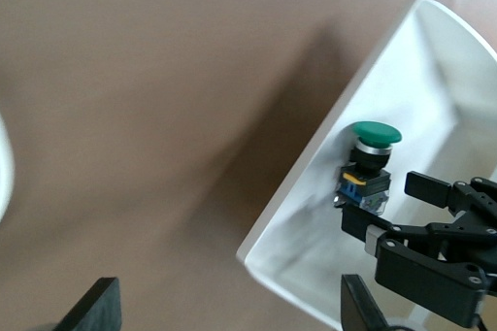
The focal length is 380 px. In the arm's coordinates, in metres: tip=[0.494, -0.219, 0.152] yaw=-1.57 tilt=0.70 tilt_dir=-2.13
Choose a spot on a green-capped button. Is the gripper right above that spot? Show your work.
Green-capped button: at (380, 135)
Going straight down, the gripper lands at: (121, 155)
Gap right in the picture ≈ 0.164 m
Gap up in the picture ≈ 0.008 m
Picture right, in the arm's axes = (cos(yaw), sin(yaw)) = (cos(-1.57), sin(-1.57)) = (0.001, -1.000)
Picture up, in the arm's axes = (-sin(yaw), cos(yaw)) = (1.000, 0.001)
Move = gap right × picture right + gap up × picture up = 0.164 × (0.001, -1.000) + 0.008 × (1.000, 0.001) = (0.008, -0.164) m
Goal = tip + move = (0.494, -0.219) + (0.008, -0.164) = (0.502, -0.383) m
Length of the move = √(0.008² + (-0.164)²) = 0.164 m
Lined up (within 0.02 m)? 0.164 ≥ 0.02, so no
